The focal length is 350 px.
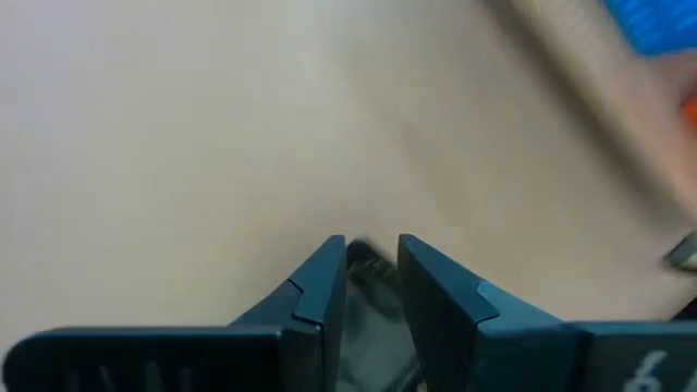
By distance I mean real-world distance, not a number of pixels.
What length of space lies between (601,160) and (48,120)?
1.286ft

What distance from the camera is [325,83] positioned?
9.79 inches

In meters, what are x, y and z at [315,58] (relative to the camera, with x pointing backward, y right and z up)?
(-0.248, -0.023, 0.097)

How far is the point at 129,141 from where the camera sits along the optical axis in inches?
9.48

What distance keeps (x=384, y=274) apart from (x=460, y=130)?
11.6 cm

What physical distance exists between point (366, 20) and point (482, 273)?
19.9 cm

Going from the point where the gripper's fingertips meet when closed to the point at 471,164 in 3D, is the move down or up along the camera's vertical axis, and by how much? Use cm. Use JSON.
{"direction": "up", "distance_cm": 4.1}

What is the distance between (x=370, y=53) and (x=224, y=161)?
127 mm

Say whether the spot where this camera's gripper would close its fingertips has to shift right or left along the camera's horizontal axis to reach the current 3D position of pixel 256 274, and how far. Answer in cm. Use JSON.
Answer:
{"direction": "left", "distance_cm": 7.3}

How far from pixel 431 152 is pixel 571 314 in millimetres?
156

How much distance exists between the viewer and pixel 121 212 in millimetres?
240

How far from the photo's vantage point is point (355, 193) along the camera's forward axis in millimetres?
249

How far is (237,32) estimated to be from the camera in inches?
9.66

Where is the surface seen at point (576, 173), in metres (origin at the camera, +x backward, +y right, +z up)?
(-0.259, 0.168, 0.017)

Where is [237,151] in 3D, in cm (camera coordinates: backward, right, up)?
(-24.5, -7.5, 3.1)

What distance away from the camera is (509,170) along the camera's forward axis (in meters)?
0.256

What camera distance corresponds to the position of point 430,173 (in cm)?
25.2

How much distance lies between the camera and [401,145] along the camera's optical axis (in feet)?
0.825

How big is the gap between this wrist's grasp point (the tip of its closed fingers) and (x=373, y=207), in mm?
141

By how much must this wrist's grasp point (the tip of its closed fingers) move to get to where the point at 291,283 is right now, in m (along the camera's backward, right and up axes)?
(0.036, -0.022, 0.000)

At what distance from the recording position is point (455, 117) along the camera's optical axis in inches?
10.00
